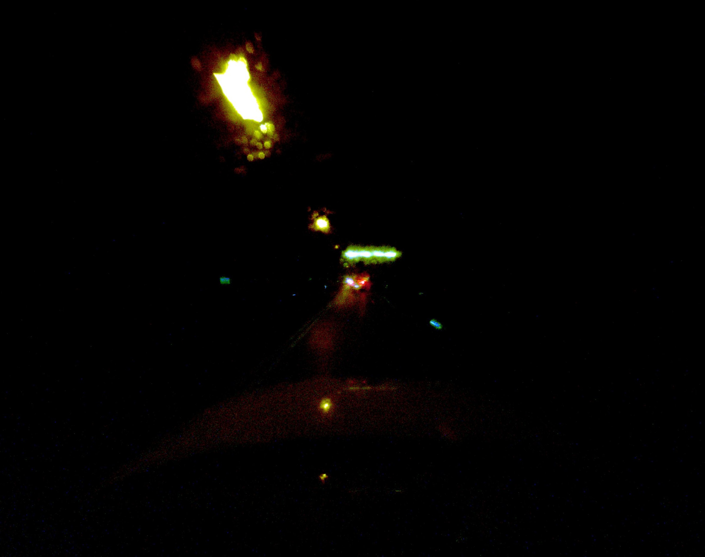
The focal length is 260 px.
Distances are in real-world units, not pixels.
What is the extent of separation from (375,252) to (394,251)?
2650 millimetres

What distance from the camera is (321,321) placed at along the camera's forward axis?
9.77 m

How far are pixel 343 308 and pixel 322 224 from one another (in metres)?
22.9

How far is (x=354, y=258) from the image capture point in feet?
125

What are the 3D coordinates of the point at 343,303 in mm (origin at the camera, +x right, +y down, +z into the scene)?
(-1972, 3766, 38039)

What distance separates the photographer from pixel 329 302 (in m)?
16.8

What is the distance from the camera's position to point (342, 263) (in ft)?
125

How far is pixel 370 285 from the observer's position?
38123mm

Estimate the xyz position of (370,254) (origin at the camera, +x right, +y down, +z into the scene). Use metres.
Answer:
(1.94, -3.15, 38.09)

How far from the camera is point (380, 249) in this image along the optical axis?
3804 cm

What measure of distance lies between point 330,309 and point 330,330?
525 centimetres

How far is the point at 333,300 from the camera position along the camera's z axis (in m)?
18.5

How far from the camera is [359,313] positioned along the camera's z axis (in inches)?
1491

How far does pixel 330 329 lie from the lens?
802 cm

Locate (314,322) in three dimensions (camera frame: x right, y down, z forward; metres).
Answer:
(-1.52, 1.58, 9.36)
